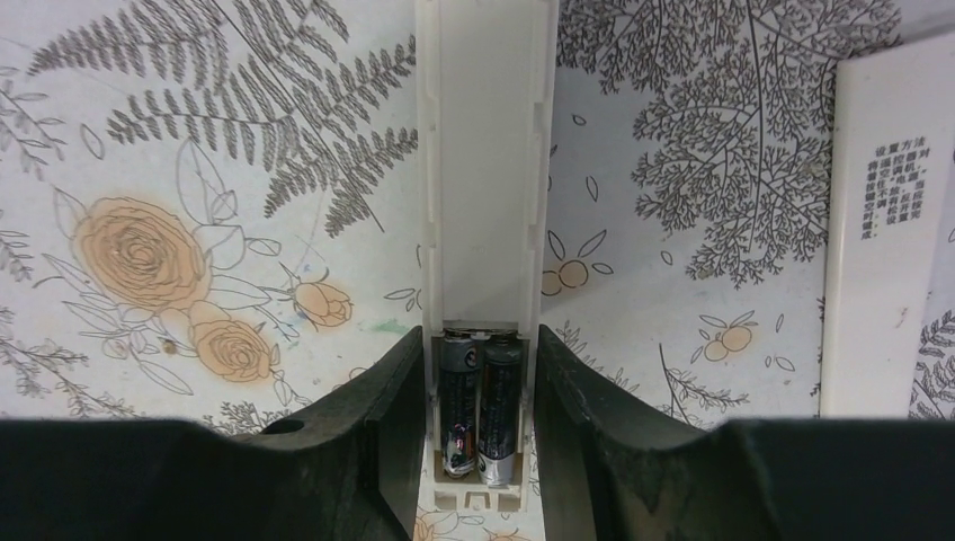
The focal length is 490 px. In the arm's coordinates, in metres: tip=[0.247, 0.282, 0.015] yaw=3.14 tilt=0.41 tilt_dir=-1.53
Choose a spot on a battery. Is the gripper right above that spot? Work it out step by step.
Battery: at (502, 348)
Where the gripper would land: (479, 335)
Error right in the picture ≈ 0.007 m
Error up in the picture ≈ 0.010 m (measured parallel to the ground, though from here the point appears below the landing spot)
Picture right, in the arm's axes = (cos(yaw), sin(yaw)) = (cos(3.14), sin(3.14)) = (-1.000, 0.002)
Picture up, in the arm's axes = (-sin(yaw), cos(yaw)) = (-0.002, -1.000)
Move = error right × picture right + error up × picture up = 0.007 × (-1.000, 0.002) + 0.010 × (-0.002, -1.000) = (-0.007, -0.010) m
Target = tip + move = (0.247, 0.282) + (-0.007, -0.010) = (0.240, 0.272) m
Distance to move = √((-0.007)² + (-0.010)²) = 0.012 m
Lined up (within 0.02 m)? 0.012 < 0.02, so yes
